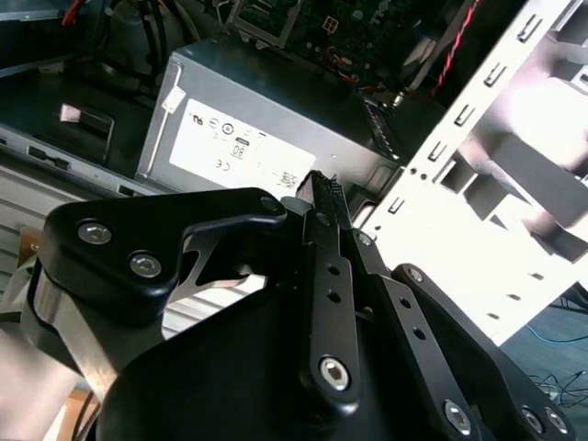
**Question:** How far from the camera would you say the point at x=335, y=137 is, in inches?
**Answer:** The camera is 8.1 inches from the point at x=335, y=137.

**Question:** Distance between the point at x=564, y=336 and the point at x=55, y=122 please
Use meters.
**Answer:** Roughly 2.194 meters in a straight line.

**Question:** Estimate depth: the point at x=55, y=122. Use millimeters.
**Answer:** 210 millimeters from the camera.

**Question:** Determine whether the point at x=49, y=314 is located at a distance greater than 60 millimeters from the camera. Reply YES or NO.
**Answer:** YES

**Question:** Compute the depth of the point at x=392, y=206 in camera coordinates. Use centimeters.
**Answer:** The depth is 21.2 centimeters.

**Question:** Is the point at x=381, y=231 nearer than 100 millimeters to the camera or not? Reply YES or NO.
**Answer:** NO

